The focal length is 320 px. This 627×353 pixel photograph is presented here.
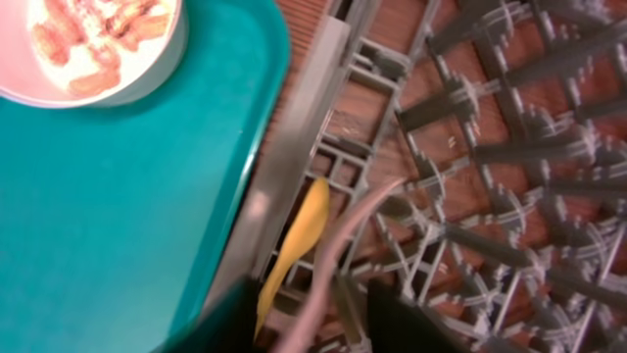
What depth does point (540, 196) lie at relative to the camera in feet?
0.665

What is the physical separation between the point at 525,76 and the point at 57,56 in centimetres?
29.7

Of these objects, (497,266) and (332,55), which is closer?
(332,55)

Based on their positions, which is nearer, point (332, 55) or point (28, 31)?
point (332, 55)

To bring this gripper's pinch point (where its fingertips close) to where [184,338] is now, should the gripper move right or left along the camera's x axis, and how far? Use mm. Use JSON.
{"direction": "left", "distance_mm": 23}

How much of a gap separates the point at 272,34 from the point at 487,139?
153 mm

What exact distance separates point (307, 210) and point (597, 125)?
0.194 metres

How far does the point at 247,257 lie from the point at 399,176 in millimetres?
106

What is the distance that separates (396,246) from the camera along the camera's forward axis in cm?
19.9

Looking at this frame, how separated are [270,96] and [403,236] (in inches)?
4.73

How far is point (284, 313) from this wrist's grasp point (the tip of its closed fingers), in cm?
11.7

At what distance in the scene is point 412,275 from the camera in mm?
198

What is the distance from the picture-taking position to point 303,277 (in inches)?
7.84

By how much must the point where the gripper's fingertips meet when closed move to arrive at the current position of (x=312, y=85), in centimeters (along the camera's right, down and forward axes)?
(0.1, -6.6, 1.8)

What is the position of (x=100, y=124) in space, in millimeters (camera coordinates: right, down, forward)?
(-138, -33, 206)

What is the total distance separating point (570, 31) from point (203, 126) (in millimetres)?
242

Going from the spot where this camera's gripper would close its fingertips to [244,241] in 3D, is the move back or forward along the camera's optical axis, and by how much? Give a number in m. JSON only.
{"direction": "forward", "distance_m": 0.092}

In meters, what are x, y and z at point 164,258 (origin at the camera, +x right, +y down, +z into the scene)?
(-0.095, 0.054, 0.206)

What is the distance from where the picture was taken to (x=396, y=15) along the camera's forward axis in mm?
203

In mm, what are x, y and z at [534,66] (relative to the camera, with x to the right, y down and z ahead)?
(143, -69, 201)

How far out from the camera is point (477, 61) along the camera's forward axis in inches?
8.03

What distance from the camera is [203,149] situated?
8.17 inches

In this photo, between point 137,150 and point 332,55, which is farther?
point 137,150

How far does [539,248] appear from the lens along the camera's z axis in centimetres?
20.3

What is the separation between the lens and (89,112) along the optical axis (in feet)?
0.677
